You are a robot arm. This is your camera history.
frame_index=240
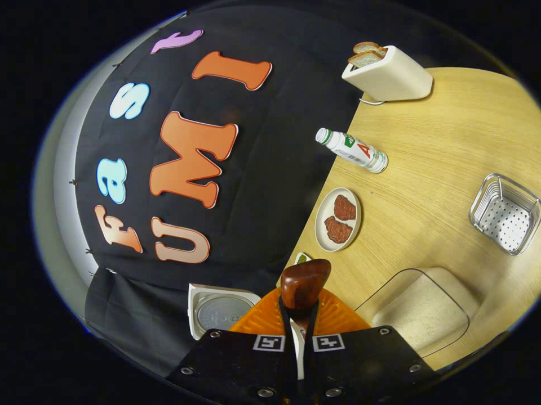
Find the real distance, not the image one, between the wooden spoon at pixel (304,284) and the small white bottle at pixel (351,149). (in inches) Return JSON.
{"answer_in": 14.1}
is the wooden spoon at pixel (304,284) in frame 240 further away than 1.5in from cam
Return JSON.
{"answer": true}
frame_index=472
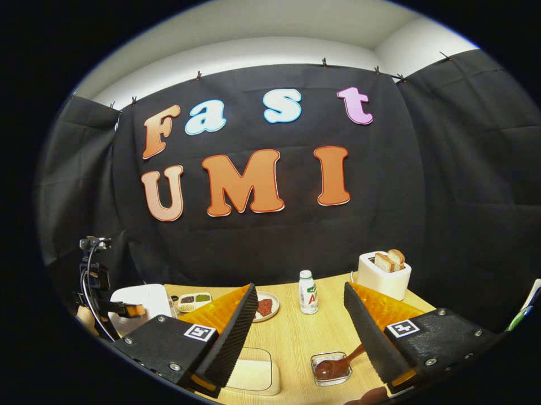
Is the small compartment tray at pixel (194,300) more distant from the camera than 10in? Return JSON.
{"answer": true}
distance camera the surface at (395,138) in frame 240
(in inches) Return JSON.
{"answer_in": 14.0}
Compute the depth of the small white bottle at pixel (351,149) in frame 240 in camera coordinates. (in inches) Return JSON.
{"answer_in": 13.8}
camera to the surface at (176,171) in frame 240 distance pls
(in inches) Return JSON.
{"answer_in": 25.3}
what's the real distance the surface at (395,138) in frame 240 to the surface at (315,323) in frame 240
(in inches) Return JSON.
{"answer_in": 19.1}
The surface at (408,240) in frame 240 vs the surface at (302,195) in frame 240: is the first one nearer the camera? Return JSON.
{"answer": true}
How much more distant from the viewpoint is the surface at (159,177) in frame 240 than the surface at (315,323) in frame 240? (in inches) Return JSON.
{"answer_in": 22.1}
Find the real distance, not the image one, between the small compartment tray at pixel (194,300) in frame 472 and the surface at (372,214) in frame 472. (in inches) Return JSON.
{"answer_in": 38.7}
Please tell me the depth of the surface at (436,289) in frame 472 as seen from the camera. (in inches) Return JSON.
{"answer_in": 21.3}
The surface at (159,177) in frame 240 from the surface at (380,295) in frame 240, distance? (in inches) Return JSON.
{"answer_in": 33.8}
